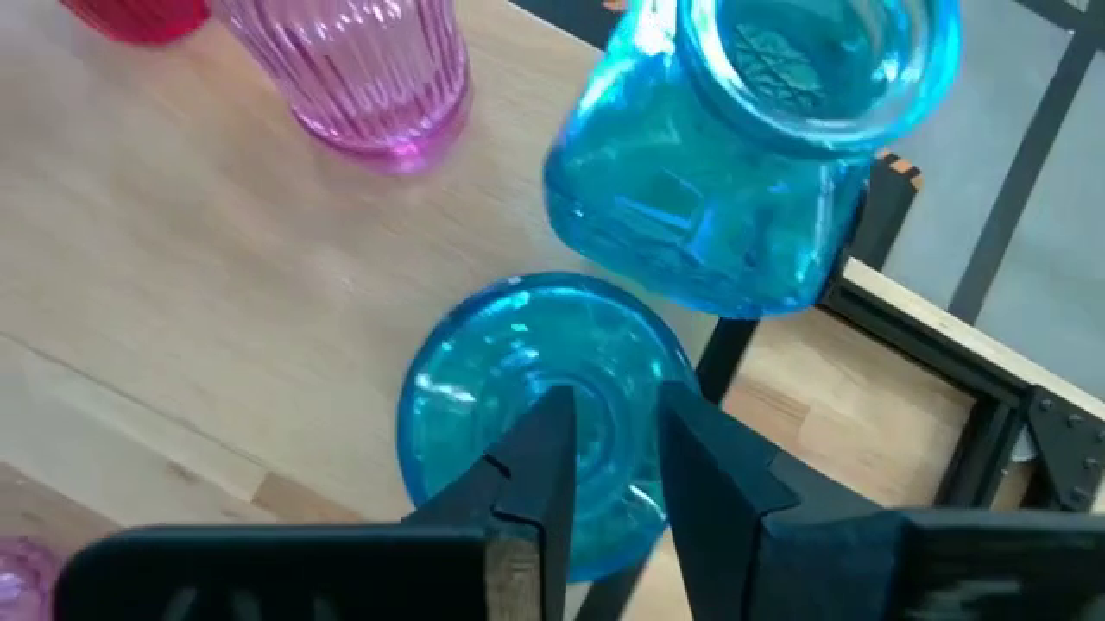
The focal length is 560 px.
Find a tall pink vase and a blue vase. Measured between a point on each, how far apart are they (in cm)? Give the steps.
Tall pink vase: pixel (363, 59), depth ≈ 14.5 cm
Blue vase: pixel (750, 94), depth ≈ 8.5 cm
Offset in the image plane ≈ 8.7 cm
Depth offset = 14.5 - 8.5 = 6.0 cm
Distance = √(offset in the image plane² + depth offset²) = √(8.7² + 6.0²) = 10.6 cm
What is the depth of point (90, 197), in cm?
19.7
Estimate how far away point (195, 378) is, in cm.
19.3
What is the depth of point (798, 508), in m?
0.060
